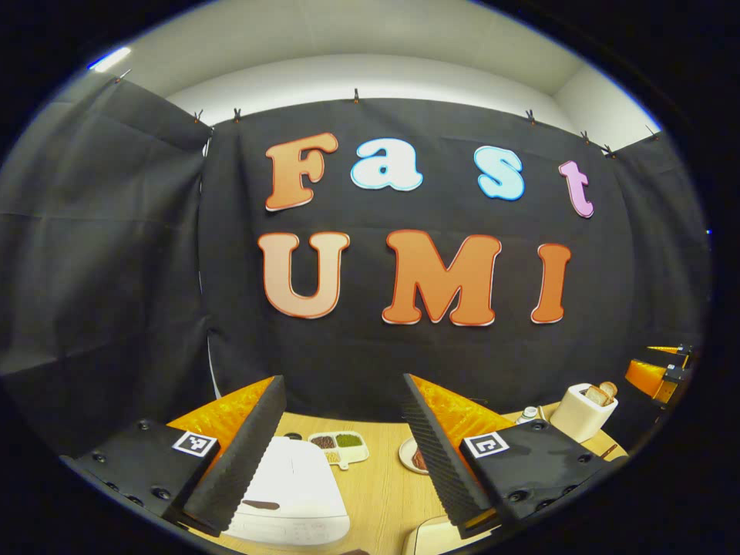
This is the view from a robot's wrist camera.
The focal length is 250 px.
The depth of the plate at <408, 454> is 50.9 cm.
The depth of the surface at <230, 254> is 86.1 cm.
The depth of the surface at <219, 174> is 82.9 cm.
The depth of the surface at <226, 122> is 83.8 cm.
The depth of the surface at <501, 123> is 68.6 cm.
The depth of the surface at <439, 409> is 10.2 cm.
